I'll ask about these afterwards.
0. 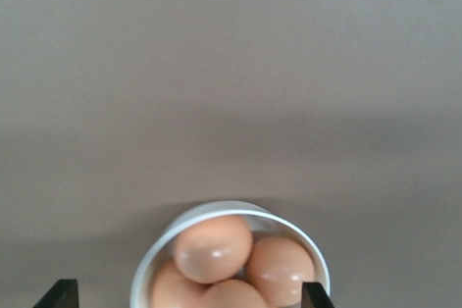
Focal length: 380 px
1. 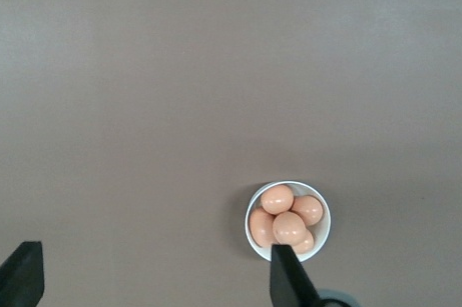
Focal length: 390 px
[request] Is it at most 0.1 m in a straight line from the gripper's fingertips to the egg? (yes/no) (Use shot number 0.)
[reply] Yes.
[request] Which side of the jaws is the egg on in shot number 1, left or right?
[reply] Right.
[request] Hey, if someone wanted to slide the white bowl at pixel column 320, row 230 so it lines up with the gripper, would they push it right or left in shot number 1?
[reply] Left.
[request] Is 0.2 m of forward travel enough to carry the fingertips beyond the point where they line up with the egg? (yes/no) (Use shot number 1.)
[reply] No.
